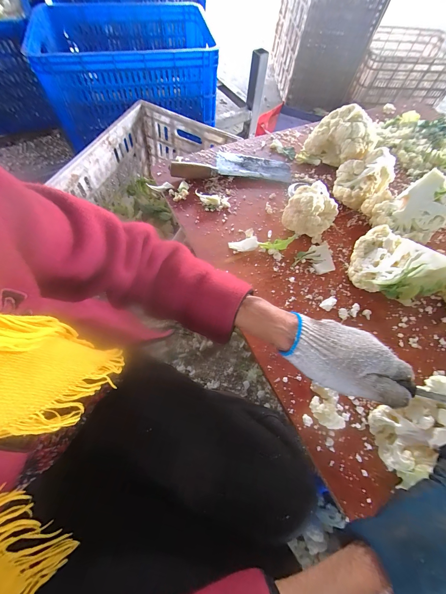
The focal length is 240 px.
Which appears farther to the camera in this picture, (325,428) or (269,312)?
(325,428)

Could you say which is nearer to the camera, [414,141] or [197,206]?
[197,206]

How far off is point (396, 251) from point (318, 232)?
4.86 inches

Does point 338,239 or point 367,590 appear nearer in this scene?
point 367,590

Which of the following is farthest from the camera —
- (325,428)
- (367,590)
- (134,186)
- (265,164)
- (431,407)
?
(134,186)

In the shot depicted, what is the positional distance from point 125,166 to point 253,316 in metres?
0.75

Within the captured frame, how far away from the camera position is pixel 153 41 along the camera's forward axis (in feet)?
2.83

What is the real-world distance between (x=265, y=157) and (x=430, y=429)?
1.912 feet

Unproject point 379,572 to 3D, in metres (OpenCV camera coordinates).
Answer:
(0.116, 0.204, 0.181)

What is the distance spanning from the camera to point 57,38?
78.7 centimetres

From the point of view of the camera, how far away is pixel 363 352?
236 mm

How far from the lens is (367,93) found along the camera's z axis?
1.17m

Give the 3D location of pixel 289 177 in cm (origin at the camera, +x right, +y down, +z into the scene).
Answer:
(14.8, -26.3, 53.9)

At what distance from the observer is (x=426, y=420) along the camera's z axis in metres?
0.27

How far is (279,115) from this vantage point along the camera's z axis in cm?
76.6

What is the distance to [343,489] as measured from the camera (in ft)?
0.98

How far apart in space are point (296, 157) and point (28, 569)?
0.72 m

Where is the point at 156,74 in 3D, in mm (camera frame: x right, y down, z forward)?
(-188, -633, 693)

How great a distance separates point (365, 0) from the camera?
993 millimetres

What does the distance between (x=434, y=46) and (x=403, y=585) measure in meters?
1.96

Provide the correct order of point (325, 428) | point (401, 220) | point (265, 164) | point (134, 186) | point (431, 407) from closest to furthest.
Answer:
1. point (431, 407)
2. point (325, 428)
3. point (401, 220)
4. point (265, 164)
5. point (134, 186)

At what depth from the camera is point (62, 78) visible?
2.154ft

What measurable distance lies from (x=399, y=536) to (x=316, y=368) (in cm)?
13.4
